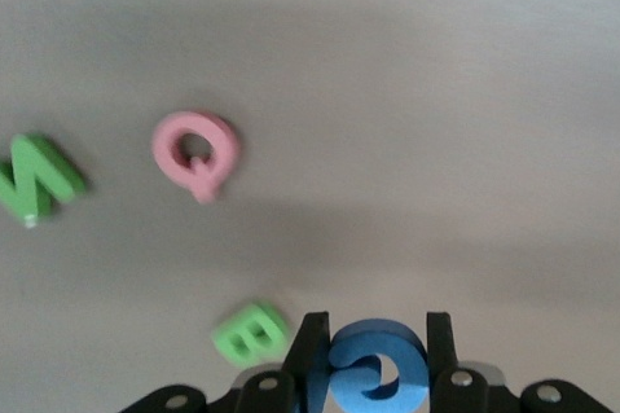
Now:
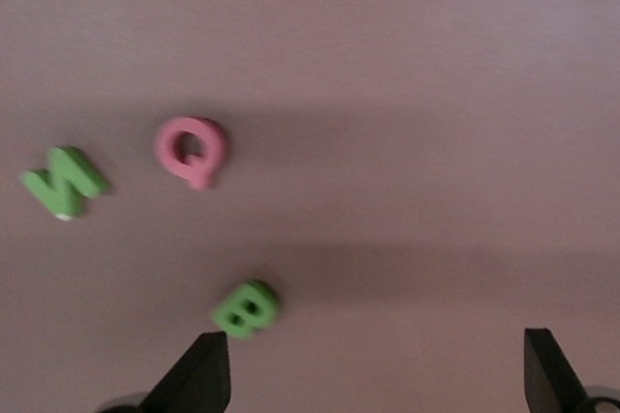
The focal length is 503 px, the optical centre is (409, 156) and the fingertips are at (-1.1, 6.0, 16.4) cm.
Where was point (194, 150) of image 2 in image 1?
[200, 151]
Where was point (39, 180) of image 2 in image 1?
out of view
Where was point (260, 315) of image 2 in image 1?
[269, 342]
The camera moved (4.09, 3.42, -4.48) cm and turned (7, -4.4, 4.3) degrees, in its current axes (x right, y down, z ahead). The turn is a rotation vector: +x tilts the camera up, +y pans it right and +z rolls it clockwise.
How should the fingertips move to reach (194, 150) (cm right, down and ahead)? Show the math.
Match in image 1: (200, 151)
Lens distortion: small
Corrected for the turn = (200, 151) rotated by (-7, 4.4, -4.3) degrees = (245, 226)
Parallax in y = 226 - 150 = 76 px
Pixels from centre = 226 - 156 = 70 px
Depth = (focal length * move down - pixels from centre * move ahead) / parallax = (503 * 3.42 - 70 * (-4.48)) / 76 = (1720.26 - (-313.6)) / 76 = 2033.86 / 76 = 26.8 cm
Right of the camera = (x - centre x) * depth / focal length = (194 - 409) * 26.8 / 503 = -11.5 cm
Down from the camera = (y - centre y) * depth / focal length = (150 - 156) * 26.8 / 503 = -0.3 cm
From the fingertips = (right, down, depth) - fingertips = (-11.5, -0.3, 26.8) - (-1.1, 6.0, 16.4) = (-10.4, -6.3, 10.4) cm
Would the fingertips close on that exact spot? no
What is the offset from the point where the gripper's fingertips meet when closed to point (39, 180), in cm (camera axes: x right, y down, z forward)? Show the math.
Match in image 1: out of view, so can't triangulate
Depth by eye: about 26.3 cm
Right of the camera: about -19.6 cm
Down from the camera: about 1.3 cm
From the fingertips = (right, down, depth) - fingertips = (-19.6, 1.3, 26.3) - (-1.1, 6.0, 16.4) = (-18.5, -4.7, 9.9) cm
Would the fingertips close on that exact spot? no
